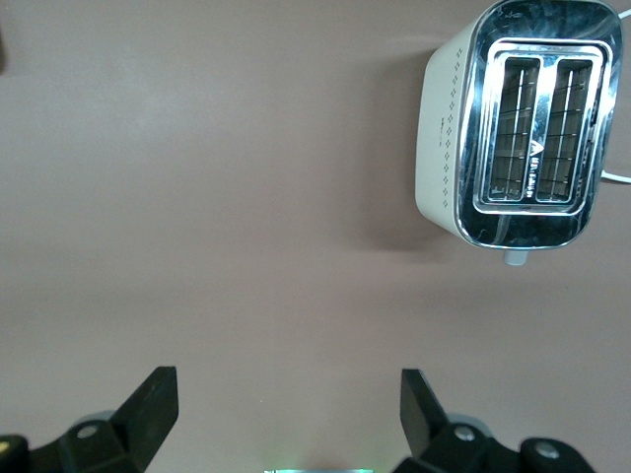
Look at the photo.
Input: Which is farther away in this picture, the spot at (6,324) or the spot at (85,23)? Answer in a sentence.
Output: The spot at (6,324) is the farther one.
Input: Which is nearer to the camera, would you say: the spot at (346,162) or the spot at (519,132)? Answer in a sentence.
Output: That would be the spot at (519,132).
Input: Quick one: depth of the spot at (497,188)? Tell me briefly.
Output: Close to 0.400 m.
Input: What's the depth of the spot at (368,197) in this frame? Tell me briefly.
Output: Depth: 0.570 m.
